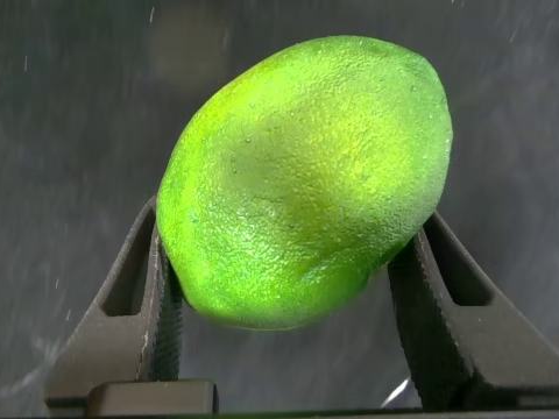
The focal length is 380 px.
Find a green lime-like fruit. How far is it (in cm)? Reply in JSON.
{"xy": [305, 175], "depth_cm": 6.5}
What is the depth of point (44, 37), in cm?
12.8
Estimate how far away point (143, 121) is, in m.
0.142
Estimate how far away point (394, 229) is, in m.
0.072
